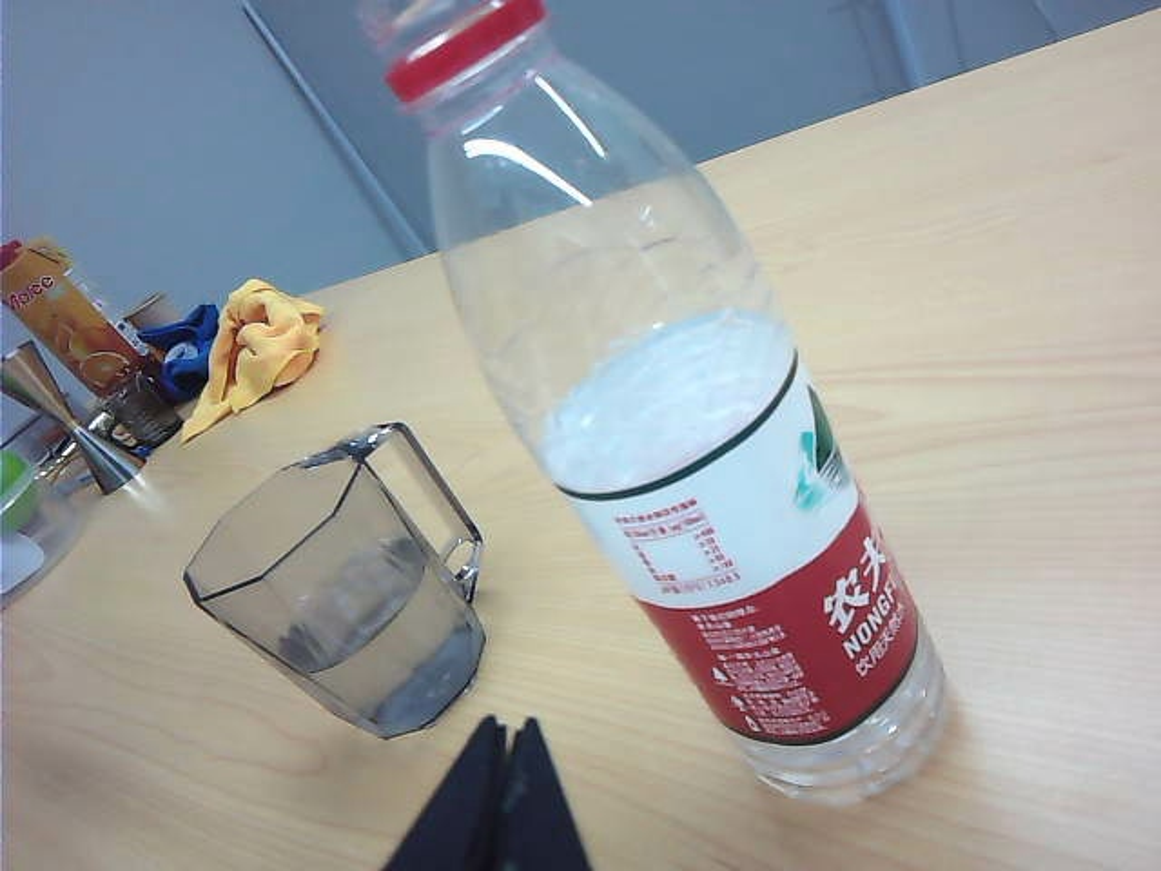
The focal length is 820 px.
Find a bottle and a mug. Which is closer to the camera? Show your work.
Bottle: at (690, 438), depth: about 16.0 cm
Mug: at (347, 588), depth: about 30.0 cm
Comparison: 16.0 < 30.0
Answer: bottle
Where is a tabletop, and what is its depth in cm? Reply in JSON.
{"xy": [1016, 327], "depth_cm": 34.7}
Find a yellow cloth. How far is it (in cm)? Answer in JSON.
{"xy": [260, 347], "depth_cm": 83.5}
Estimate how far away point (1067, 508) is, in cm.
26.7
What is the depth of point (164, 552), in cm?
65.0
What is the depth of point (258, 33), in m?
2.229
